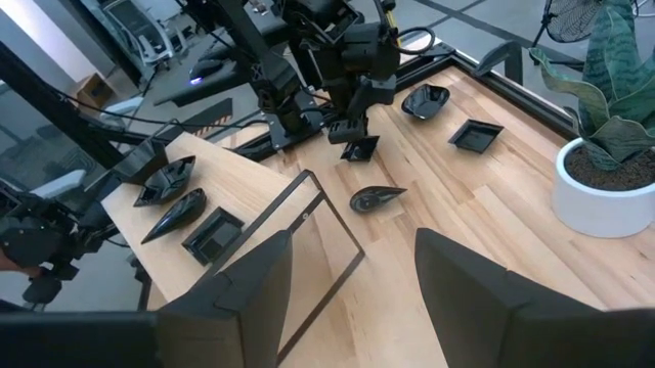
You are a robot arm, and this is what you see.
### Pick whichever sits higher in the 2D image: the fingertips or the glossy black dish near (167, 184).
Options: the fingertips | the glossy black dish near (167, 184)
the glossy black dish near (167, 184)

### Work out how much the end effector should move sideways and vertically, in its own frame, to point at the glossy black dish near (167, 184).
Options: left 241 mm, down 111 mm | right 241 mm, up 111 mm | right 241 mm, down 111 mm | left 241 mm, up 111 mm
left 241 mm, down 111 mm

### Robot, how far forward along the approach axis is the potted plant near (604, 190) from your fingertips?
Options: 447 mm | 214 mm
214 mm

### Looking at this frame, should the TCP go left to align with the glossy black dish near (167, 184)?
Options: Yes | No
Yes

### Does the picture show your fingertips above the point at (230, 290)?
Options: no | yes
yes

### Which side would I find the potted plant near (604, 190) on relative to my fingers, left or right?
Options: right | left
right

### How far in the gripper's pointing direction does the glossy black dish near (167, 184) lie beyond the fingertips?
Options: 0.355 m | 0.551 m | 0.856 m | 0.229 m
0.355 m

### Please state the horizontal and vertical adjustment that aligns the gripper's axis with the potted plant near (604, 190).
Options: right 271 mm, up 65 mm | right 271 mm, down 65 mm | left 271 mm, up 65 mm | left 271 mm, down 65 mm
right 271 mm, down 65 mm

